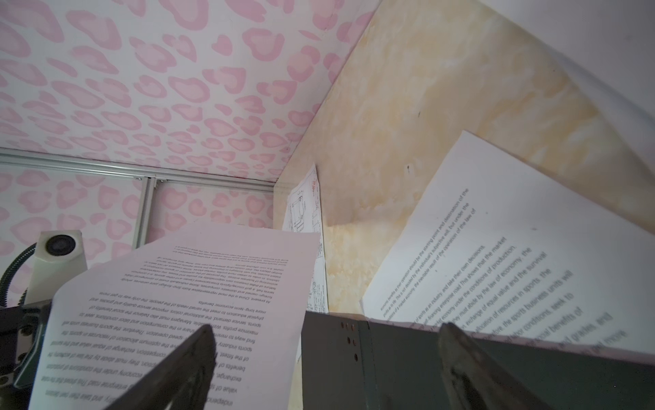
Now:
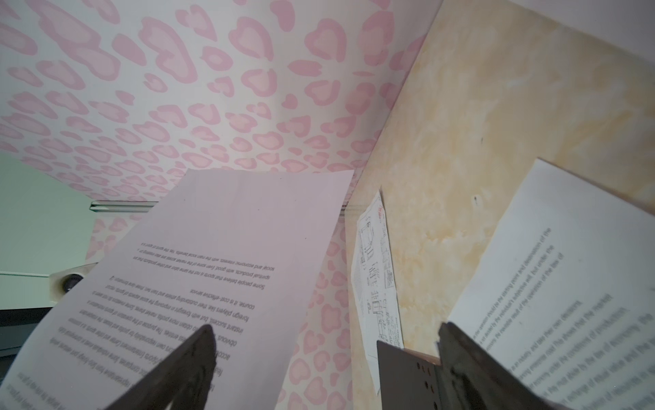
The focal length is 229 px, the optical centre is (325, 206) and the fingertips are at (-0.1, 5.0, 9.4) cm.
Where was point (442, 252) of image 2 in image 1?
[373, 218]
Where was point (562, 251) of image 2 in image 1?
[475, 206]
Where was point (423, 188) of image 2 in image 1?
[360, 160]
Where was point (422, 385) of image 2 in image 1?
[345, 340]
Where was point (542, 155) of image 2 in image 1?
[467, 127]
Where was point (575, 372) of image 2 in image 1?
[474, 301]
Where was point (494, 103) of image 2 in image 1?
[432, 80]
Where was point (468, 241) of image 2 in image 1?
[398, 206]
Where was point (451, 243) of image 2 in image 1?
[382, 209]
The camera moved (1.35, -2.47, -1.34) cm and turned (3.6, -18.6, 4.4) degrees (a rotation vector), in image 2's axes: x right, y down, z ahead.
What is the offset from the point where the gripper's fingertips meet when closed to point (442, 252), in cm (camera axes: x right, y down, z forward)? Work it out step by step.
In image 1: (373, 218)
Lens distortion: small, but non-square pixels can throw off triangulation
Depth by eye: about 24.8 cm
Right of the camera: about 12.7 cm
Down from the camera: about 4.7 cm
From the fingertips = (right, down, depth) - fingertips = (12.7, 4.7, 24.8) - (-0.1, 5.0, 9.4) = (12.8, -0.3, 15.4) cm
Between the fingers? no
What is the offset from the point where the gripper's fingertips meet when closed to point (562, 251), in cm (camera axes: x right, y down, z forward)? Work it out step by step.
In image 1: (475, 206)
Lens distortion: small
Without the rotation = (475, 206) rotated by (-3.6, 18.6, -4.4) degrees = (616, 204)
Parallax in x = 616 - 562 = 54 px
Pixels from centre = 616 - 325 = 291 px
Depth = (focal length * move right - pixels from centre * move ahead) / parallax = (229 * 1.35 - 291 * (-1.34)) / 54 = (309.15 - (-389.94)) / 54 = 699.09 / 54 = 12.9 cm
Right of the camera = (x - centre x) * depth / focal length = (562 - 325) * 12.9 / 229 = 13.4 cm
Down from the camera = (y - centre y) * depth / focal length = (251 - 206) * 12.9 / 229 = 2.5 cm
From the fingertips = (right, down, depth) - fingertips = (13.4, 2.5, 12.9) - (-0.1, 5.0, 9.4) = (13.5, -2.5, 3.5) cm
Between the fingers? no
